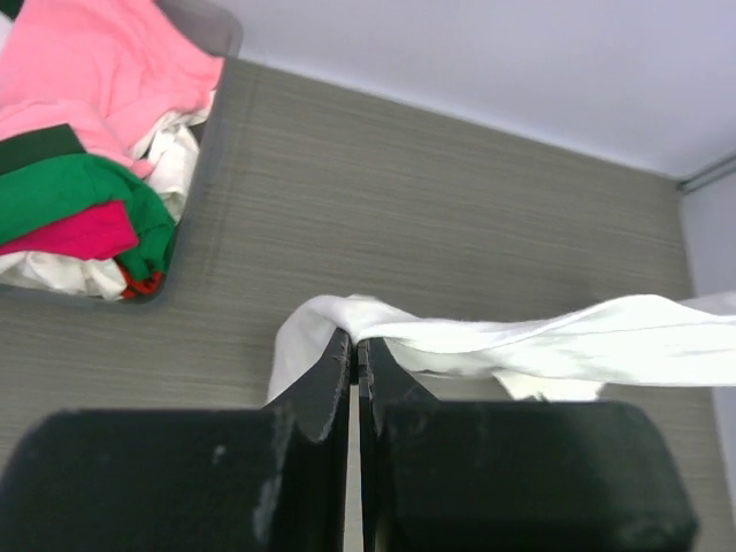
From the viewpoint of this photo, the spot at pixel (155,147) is 21.9 inches away.
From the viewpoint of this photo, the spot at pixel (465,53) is 26.2 inches away.
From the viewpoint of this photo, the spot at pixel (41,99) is 20.4 inches away.
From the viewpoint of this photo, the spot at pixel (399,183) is 28.1 inches away.
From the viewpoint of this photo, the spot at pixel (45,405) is 18.9 inches away.
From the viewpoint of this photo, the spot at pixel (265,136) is 26.3 inches away.
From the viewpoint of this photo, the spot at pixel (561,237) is 30.9 inches away.
